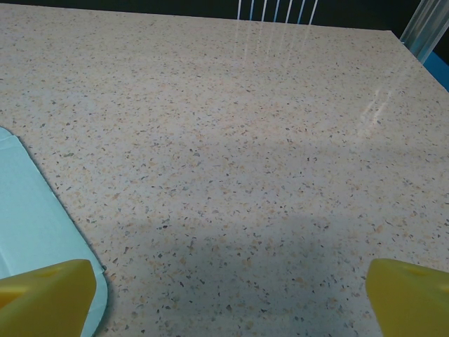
For the pale blue die-cut paper box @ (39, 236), what's the left/right correction for the gripper?
Options: 12.0 centimeters right | 12.0 centimeters left
12.0 centimeters left
With 9 centimeters more along my pointing direction, would I still be short of the pale blue die-cut paper box?
Options: No | Yes
No
